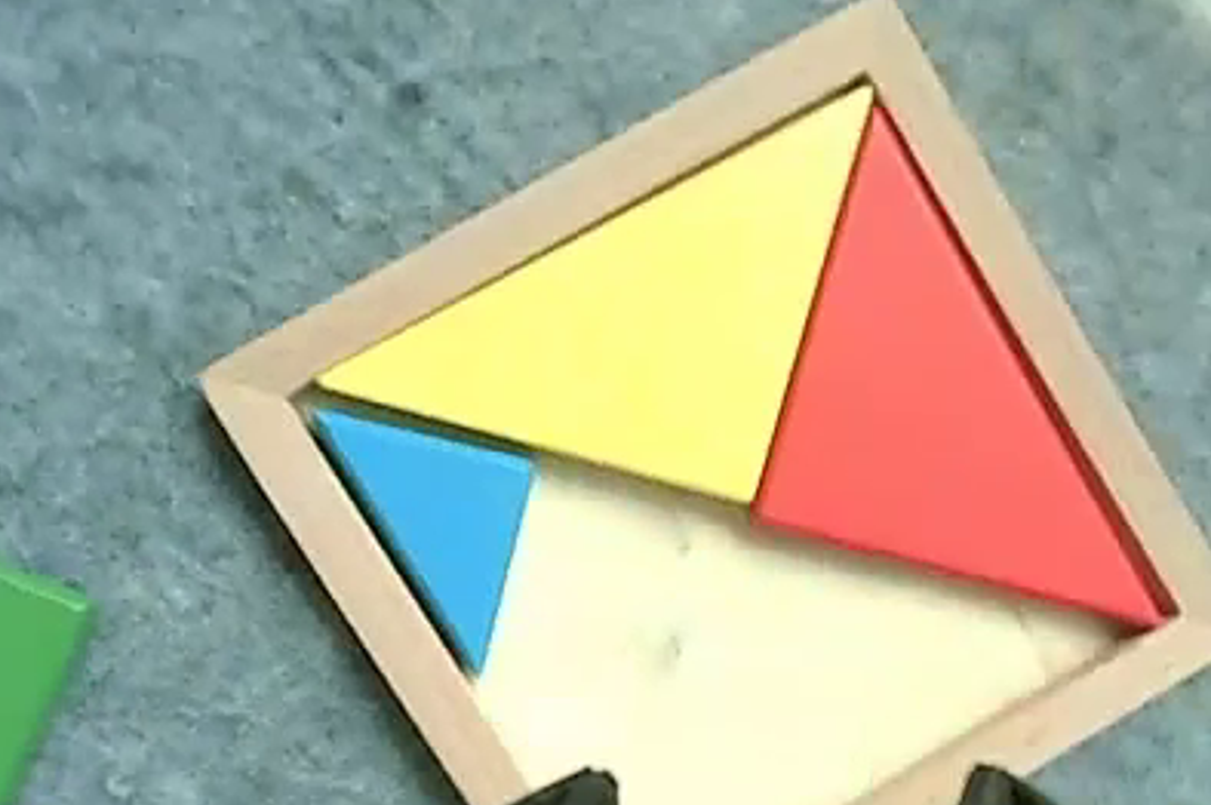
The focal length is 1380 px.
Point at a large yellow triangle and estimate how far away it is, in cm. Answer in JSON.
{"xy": [619, 321], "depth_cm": 20.9}
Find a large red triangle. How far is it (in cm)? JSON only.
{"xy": [942, 410], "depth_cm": 21.5}
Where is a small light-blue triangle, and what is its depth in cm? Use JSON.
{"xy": [434, 511], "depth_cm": 20.8}
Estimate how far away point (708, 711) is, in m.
0.220
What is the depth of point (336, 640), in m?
0.215
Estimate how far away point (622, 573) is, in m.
0.218
